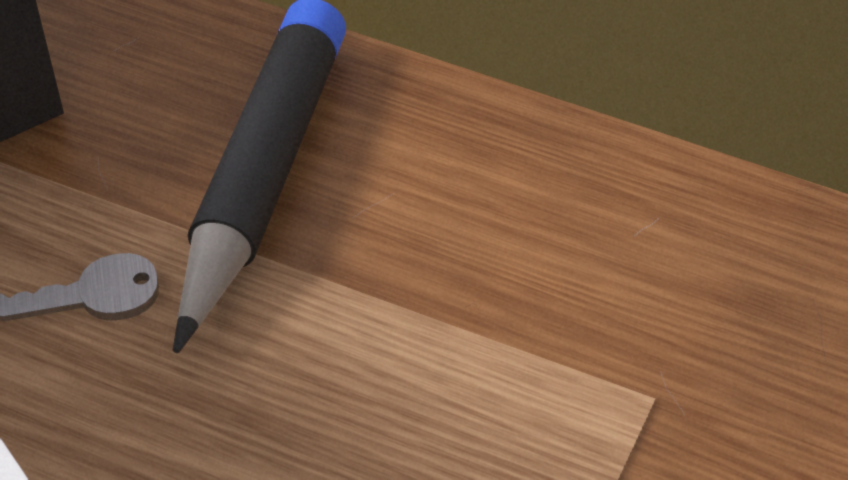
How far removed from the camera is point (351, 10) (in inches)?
57.07

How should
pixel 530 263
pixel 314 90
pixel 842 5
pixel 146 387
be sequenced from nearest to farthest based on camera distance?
pixel 146 387 < pixel 530 263 < pixel 314 90 < pixel 842 5

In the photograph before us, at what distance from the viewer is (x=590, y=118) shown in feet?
1.359

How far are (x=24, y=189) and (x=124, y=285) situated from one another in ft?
0.156

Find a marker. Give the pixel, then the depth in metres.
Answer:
[258, 158], 0.380 metres

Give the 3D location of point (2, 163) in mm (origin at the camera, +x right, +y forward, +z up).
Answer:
(-111, 404, 20)

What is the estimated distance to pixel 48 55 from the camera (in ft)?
1.313

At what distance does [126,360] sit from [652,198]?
0.139 m

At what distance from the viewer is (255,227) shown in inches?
14.58

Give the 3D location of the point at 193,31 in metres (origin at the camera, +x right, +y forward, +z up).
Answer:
(-0.066, 0.441, 0.060)

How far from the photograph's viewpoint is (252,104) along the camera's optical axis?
1.294ft

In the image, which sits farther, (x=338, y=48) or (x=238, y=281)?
(x=338, y=48)

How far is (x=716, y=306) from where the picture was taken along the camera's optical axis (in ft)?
1.211

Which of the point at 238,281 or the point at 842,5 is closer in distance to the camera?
the point at 238,281

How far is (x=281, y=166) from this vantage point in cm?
38.5

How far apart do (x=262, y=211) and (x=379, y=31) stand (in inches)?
42.16

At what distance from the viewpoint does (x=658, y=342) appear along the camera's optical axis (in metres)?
0.362

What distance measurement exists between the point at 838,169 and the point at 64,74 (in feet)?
3.219
